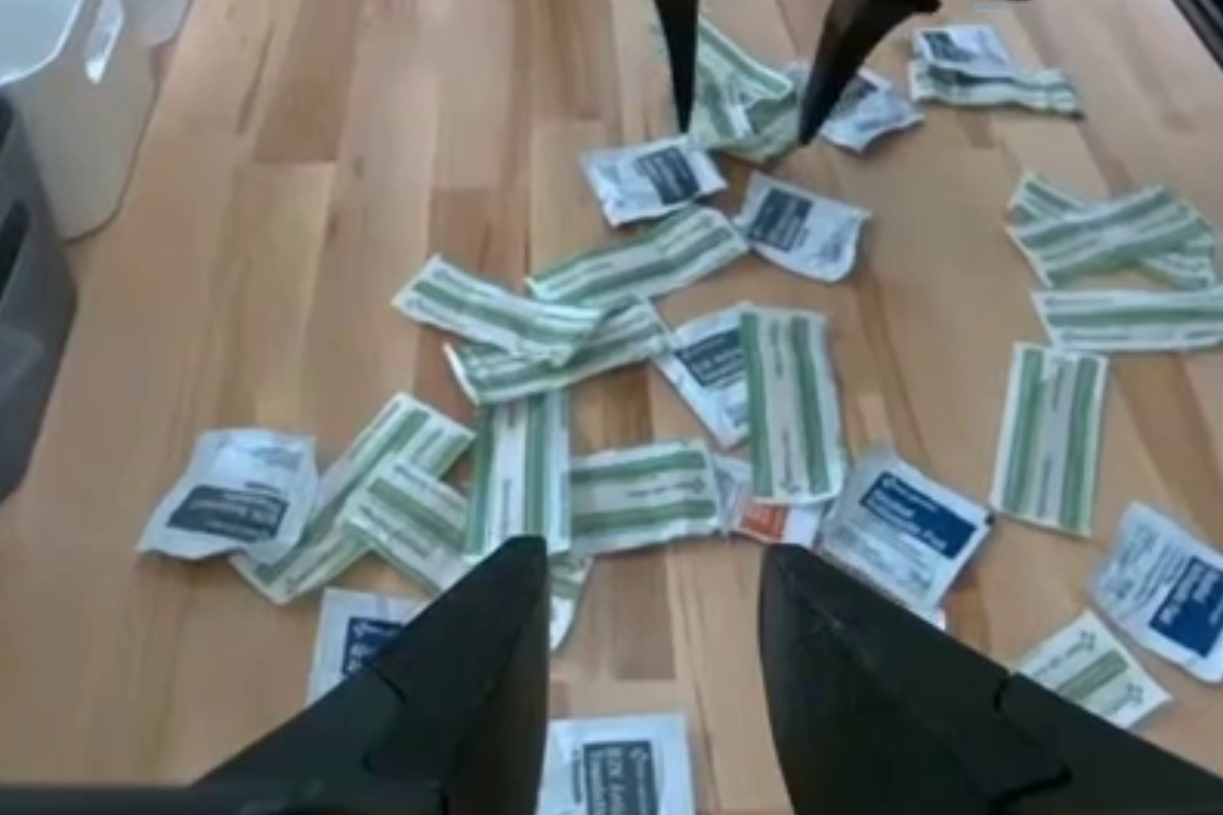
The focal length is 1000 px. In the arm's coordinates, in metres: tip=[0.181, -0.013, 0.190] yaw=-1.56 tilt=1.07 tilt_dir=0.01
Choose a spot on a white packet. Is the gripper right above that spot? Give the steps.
White packet: at (622, 798)
Going straight down, the gripper lands: below the picture
Gap right in the picture ≈ 0.004 m
Gap up in the picture ≈ 0.051 m
Picture right, in the arm's axes = (cos(yaw), sin(yaw)) = (cos(-1.56), sin(-1.56)) = (0.011, -1.000)
Picture up, in the arm's axes = (-sin(yaw), cos(yaw)) = (1.000, 0.011)
Move = gap right × picture right + gap up × picture up = 0.004 × (0.011, -1.000) + 0.051 × (1.000, 0.011) = (0.051, -0.003) m
Target = tip + move = (0.181, -0.013) + (0.051, -0.003) = (0.232, -0.016) m
Length of the move = √(0.051² + (-0.003)²) = 0.051 m
Lined up (within 0.02 m)? 0.051 ≥ 0.02, so no
